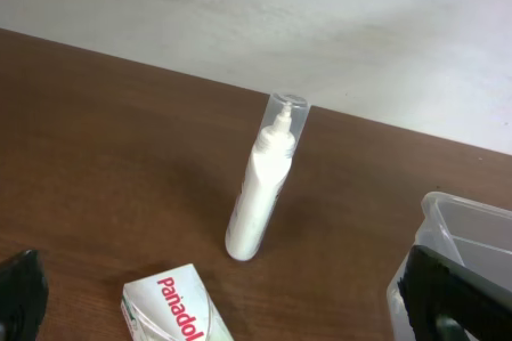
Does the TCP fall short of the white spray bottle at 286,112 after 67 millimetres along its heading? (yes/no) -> Yes
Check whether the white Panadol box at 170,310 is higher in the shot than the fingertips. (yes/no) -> No
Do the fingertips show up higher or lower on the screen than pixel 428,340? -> Higher
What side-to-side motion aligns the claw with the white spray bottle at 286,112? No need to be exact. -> 0.04 metres right
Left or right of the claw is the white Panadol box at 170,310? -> Left
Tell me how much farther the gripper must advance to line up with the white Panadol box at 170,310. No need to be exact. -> 0.09 metres
